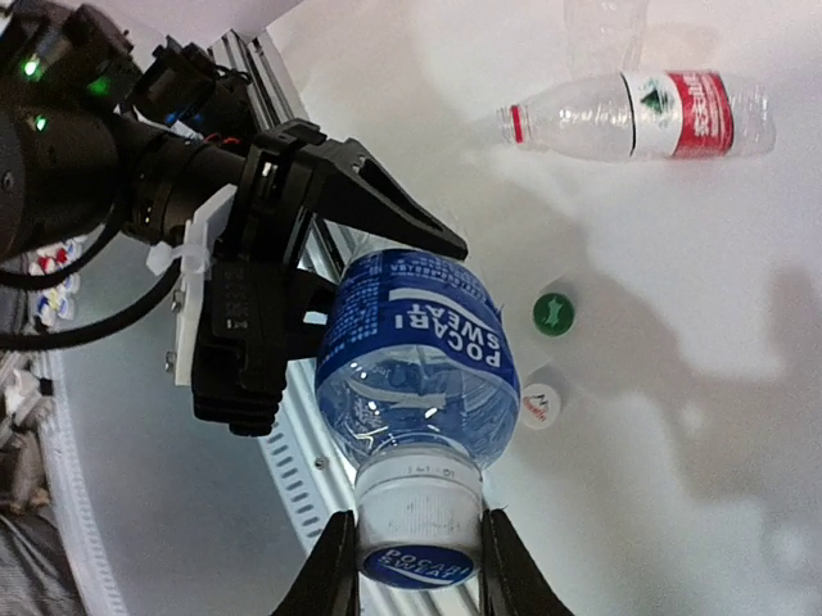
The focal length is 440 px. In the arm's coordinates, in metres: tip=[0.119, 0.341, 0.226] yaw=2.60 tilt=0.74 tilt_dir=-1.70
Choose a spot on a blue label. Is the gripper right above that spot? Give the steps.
Blue label: at (412, 567)
Spot straight below the gripper: (418, 531)
Offset right in the picture ≈ 0.001 m
Offset up in the picture ≈ -0.006 m
Picture right, in the arm's axes = (cos(yaw), sin(yaw)) = (cos(2.60), sin(2.60)) = (-0.857, 0.516)
Picture up, in the arm's axes = (-sin(yaw), cos(yaw)) = (-0.516, -0.857)
Move = offset right × picture right + offset up × picture up = 0.001 × (-0.857, 0.516) + (-0.006) × (-0.516, -0.857) = (0.002, 0.006) m
Goal = tip + move = (0.119, 0.341) + (0.002, 0.006) = (0.121, 0.347) m
Distance to move = √(0.002² + 0.006²) = 0.006 m
Lined up (within 0.02 m)? 0.006 < 0.02, so yes
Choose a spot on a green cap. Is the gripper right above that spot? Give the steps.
Green cap: at (555, 313)
Spot straight below the gripper: (418, 531)
Offset right in the picture ≈ 0.027 m
Offset up in the picture ≈ 0.092 m
Picture right, in the arm's axes = (cos(yaw), sin(yaw)) = (cos(2.60), sin(2.60)) = (-0.857, 0.516)
Picture up, in the arm's axes = (-sin(yaw), cos(yaw)) = (-0.516, -0.857)
Move = offset right × picture right + offset up × picture up = 0.027 × (-0.857, 0.516) + 0.092 × (-0.516, -0.857) = (-0.071, -0.065) m
Goal = tip + move = (0.119, 0.341) + (-0.071, -0.065) = (0.048, 0.276) m
Distance to move = √((-0.071)² + (-0.065)²) = 0.096 m
Lined up (within 0.02 m)? 0.096 ≥ 0.02, so no
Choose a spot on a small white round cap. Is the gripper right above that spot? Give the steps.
Small white round cap: at (418, 493)
Spot straight below the gripper: (418, 531)
Offset right in the picture ≈ 0.004 m
Offset up in the picture ≈ 0.011 m
Picture right, in the arm's axes = (cos(yaw), sin(yaw)) = (cos(2.60), sin(2.60)) = (-0.857, 0.516)
Picture up, in the arm's axes = (-sin(yaw), cos(yaw)) = (-0.516, -0.857)
Move = offset right × picture right + offset up × picture up = 0.004 × (-0.857, 0.516) + 0.011 × (-0.516, -0.857) = (-0.009, -0.007) m
Goal = tip + move = (0.119, 0.341) + (-0.009, -0.007) = (0.110, 0.334) m
Distance to move = √((-0.009)² + (-0.007)²) = 0.011 m
Lined up (within 0.02 m)? 0.011 < 0.02, so yes
